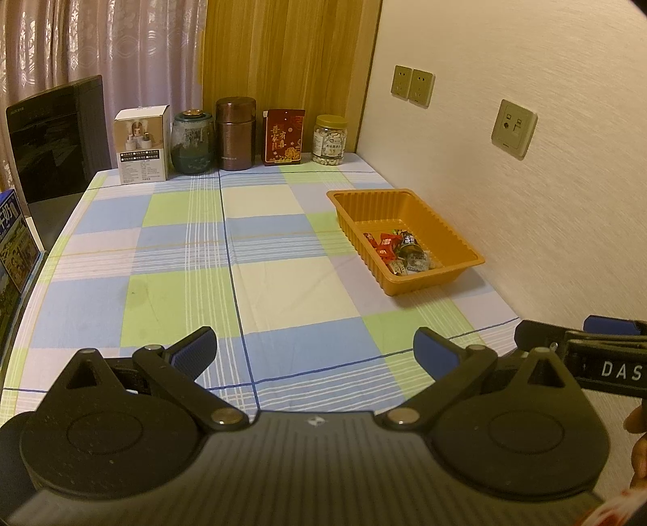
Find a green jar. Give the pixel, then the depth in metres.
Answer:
(193, 142), 0.695 metres

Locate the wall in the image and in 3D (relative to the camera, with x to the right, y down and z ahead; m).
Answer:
(526, 202), at (0.370, -0.092, 0.428)

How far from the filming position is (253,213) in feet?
2.06

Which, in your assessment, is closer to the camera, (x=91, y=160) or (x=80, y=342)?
(x=80, y=342)

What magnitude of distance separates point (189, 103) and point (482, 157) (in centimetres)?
148.7

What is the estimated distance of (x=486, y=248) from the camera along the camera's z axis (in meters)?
0.53

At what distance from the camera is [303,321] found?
1.376ft

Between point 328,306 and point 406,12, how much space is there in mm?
779

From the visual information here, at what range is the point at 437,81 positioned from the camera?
57.2 centimetres

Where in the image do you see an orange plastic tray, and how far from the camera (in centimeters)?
(374, 200), 63.4 centimeters

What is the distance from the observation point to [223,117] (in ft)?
2.31

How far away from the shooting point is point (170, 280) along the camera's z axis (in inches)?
17.65

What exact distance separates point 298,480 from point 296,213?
61.9 cm

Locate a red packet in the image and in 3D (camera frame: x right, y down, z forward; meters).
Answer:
(284, 138), at (-0.083, -0.323, 0.788)

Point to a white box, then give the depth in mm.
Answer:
(142,142), 622 mm

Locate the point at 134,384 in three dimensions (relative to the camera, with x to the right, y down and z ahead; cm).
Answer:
(-5.9, 4.2, 7.9)

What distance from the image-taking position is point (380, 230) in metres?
0.63

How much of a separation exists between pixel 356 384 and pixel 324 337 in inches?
3.19

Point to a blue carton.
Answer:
(14, 239)

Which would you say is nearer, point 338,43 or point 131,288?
point 131,288

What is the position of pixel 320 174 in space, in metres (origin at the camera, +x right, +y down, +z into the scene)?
(0.015, -0.222, 0.817)

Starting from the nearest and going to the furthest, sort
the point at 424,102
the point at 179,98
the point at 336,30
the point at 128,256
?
the point at 128,256 → the point at 424,102 → the point at 336,30 → the point at 179,98

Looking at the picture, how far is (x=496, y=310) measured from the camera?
1.541 feet
